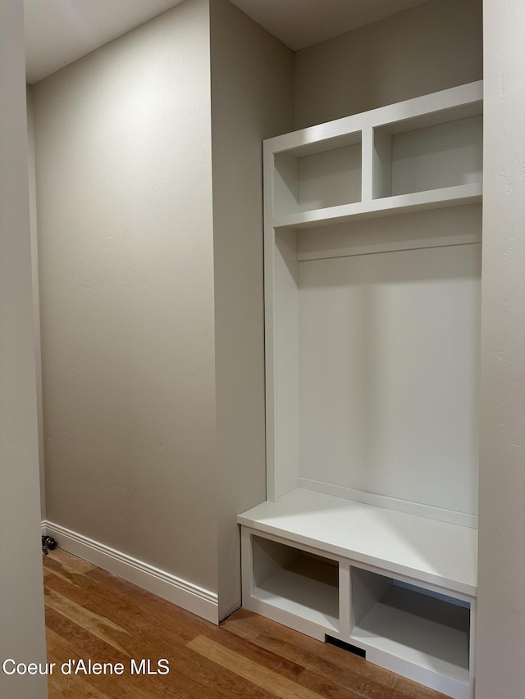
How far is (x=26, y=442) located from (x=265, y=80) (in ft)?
6.64

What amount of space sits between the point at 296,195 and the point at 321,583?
187 centimetres

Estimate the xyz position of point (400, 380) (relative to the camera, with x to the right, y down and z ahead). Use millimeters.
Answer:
(616, 139, 2283)

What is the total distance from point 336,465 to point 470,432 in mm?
670

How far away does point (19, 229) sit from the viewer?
1.01 metres

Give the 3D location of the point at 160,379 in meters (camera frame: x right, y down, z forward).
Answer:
(-0.47, 0.14, 2.36)

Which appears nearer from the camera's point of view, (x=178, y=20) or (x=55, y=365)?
(x=178, y=20)

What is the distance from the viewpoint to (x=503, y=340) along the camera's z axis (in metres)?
1.53

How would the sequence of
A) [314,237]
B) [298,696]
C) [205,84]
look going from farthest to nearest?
[314,237] → [205,84] → [298,696]

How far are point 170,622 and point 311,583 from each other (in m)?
0.66

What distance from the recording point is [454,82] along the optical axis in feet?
6.88

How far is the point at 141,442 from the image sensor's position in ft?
8.09

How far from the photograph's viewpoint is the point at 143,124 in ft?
7.67

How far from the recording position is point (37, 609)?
104cm

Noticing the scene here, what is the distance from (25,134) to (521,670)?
193 centimetres

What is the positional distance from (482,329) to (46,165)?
2.48 m

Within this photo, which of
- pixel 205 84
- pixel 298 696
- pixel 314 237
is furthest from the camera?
pixel 314 237

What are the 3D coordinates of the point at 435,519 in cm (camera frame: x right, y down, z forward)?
(73, 72, 217)

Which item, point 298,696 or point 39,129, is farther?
point 39,129

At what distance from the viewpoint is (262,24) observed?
230 cm

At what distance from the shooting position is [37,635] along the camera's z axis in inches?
41.2

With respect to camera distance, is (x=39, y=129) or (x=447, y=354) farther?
(x=39, y=129)

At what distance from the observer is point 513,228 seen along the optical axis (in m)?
1.49
